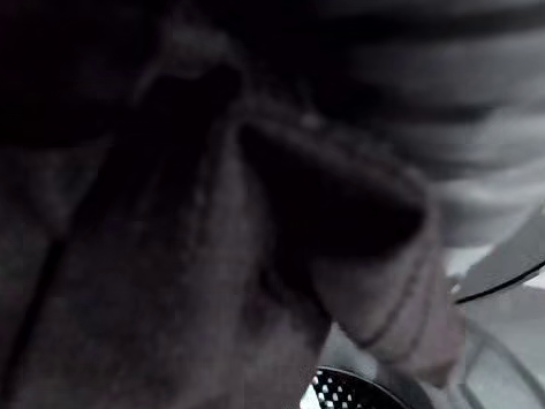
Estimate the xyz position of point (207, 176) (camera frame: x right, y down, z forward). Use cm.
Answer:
(-1.2, -0.5, 6.2)

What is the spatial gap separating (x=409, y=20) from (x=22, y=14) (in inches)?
2.96

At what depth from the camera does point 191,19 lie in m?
0.066

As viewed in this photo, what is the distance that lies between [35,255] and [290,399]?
61 mm

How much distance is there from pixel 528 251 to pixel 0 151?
0.282 m

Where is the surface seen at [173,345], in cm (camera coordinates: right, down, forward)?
(-1.8, 2.6, 6.3)

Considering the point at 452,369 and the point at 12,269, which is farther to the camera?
the point at 452,369

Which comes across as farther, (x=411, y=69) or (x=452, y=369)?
(x=452, y=369)

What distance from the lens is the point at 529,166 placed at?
70 mm

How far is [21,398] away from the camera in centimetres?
5.6

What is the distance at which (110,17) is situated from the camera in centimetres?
7.0

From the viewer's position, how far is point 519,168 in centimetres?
6.9

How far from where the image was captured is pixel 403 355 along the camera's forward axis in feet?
0.245

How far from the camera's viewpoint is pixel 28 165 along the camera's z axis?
2.31 inches

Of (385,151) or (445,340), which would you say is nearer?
(385,151)

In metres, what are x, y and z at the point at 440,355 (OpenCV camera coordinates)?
(0.039, 0.035, 0.083)

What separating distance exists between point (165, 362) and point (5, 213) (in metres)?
0.039

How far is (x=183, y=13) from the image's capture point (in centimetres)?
6.6

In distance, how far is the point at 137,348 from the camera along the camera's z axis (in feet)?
0.203

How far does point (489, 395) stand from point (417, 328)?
268mm
